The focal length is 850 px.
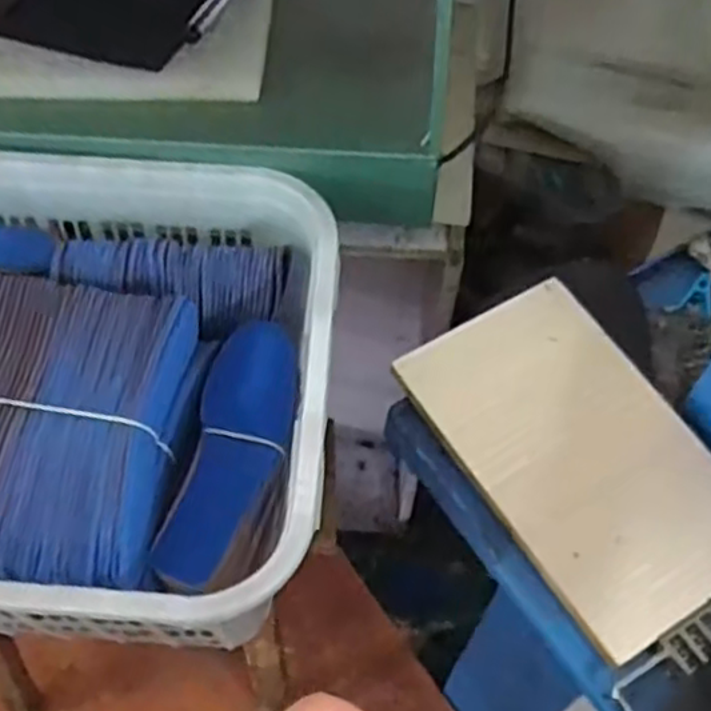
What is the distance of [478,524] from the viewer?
684 mm

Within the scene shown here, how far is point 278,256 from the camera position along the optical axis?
782 millimetres

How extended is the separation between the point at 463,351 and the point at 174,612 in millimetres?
336

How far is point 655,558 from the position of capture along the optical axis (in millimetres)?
662

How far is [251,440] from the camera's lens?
72.3 cm

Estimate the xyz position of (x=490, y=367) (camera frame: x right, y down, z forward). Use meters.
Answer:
(0.118, 0.011, 0.744)

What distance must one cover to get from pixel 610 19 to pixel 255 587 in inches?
37.97

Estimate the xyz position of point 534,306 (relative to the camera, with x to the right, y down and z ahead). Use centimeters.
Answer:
(16.4, -4.5, 78.2)

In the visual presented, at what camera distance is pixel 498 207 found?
5.328 feet

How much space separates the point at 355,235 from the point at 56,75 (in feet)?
1.026

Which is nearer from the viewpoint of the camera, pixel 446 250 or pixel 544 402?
pixel 544 402

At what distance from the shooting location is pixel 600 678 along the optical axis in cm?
62.1

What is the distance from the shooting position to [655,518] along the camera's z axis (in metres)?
0.678

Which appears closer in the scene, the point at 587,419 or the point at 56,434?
the point at 56,434

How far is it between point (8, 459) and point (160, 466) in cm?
12.0

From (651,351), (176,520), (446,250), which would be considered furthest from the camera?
(446,250)

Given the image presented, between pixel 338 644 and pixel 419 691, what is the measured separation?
140 millimetres

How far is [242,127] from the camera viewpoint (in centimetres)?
78.9

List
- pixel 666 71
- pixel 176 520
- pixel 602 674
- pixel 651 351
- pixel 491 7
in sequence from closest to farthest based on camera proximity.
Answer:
pixel 602 674 < pixel 176 520 < pixel 651 351 < pixel 491 7 < pixel 666 71

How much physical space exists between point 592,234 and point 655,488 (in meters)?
1.013

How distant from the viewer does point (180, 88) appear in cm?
79.3

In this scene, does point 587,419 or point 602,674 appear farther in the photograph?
point 587,419

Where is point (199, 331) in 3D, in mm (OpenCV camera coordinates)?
(-139, -21, 755)
